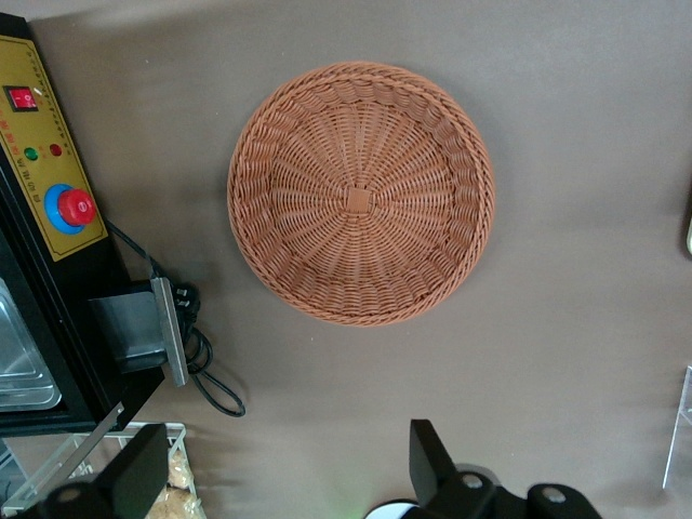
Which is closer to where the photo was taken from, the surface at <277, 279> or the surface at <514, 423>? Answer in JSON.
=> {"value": "surface at <277, 279>"}
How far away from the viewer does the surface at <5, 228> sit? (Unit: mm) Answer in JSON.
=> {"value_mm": 413}
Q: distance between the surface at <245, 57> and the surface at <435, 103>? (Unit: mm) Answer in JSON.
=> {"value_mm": 220}
